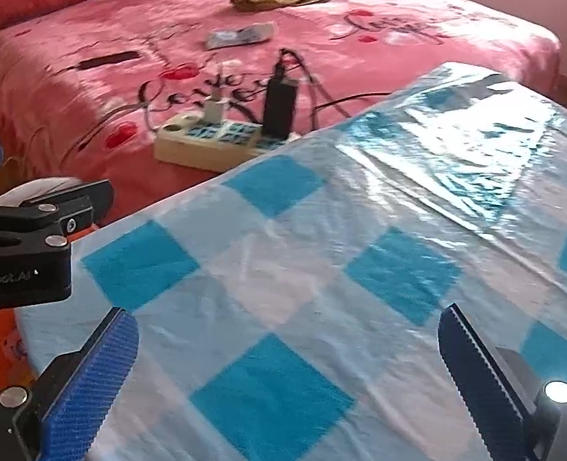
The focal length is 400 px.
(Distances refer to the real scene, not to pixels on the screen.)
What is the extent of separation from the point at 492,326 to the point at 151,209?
0.23m

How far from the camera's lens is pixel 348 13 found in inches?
39.62

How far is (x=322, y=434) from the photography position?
0.532ft

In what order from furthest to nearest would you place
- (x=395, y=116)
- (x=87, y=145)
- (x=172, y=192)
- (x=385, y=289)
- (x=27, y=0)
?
1. (x=27, y=0)
2. (x=87, y=145)
3. (x=172, y=192)
4. (x=395, y=116)
5. (x=385, y=289)

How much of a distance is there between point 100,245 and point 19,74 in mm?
896

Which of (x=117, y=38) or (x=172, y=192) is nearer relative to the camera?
(x=172, y=192)

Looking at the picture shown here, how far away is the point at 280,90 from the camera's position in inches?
17.54

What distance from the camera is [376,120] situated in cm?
34.1

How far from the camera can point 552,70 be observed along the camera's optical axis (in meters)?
1.20

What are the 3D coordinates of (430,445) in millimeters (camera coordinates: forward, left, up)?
(157, -66, -100)

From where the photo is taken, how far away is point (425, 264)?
0.767ft

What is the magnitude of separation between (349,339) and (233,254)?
0.08 metres

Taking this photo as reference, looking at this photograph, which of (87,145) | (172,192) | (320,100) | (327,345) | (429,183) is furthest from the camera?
(320,100)

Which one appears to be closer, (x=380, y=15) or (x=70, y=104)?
(x=70, y=104)

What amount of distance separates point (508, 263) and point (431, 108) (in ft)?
0.64

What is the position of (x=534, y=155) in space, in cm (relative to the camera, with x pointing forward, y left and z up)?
(32.7, -24.1, 6.8)

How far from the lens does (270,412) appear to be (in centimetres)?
16.9

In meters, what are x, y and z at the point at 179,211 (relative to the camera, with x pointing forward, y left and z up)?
(0.256, 0.068, 0.012)

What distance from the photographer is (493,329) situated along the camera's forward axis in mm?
201

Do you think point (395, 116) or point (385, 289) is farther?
point (395, 116)

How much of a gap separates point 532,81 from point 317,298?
116.1cm

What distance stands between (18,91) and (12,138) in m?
0.17

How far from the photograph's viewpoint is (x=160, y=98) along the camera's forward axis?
617 mm
